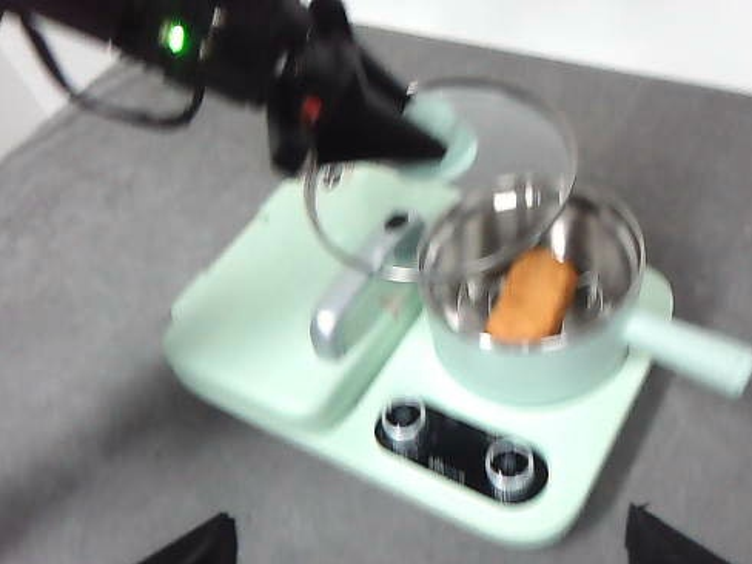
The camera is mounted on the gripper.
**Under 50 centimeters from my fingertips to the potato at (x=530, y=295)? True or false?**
true

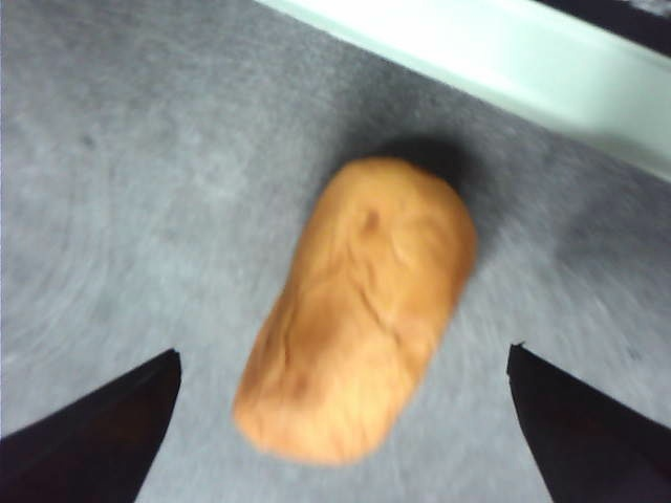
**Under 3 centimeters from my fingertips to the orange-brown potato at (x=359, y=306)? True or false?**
true

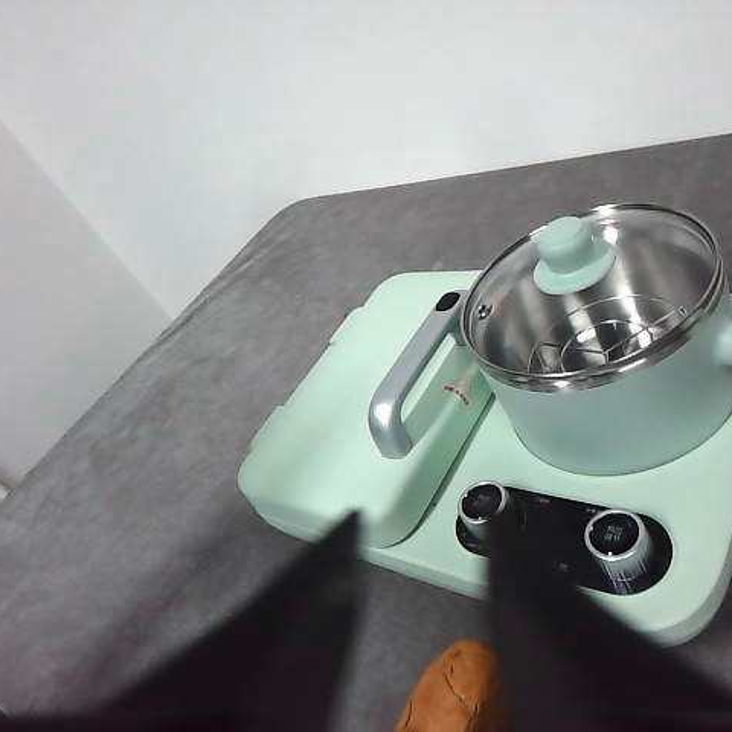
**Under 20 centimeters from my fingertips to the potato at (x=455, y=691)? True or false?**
false

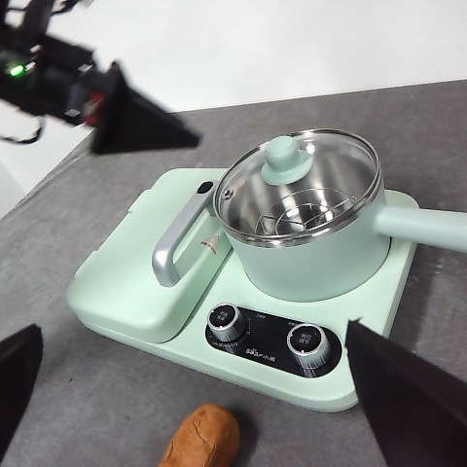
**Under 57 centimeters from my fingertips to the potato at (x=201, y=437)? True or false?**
true

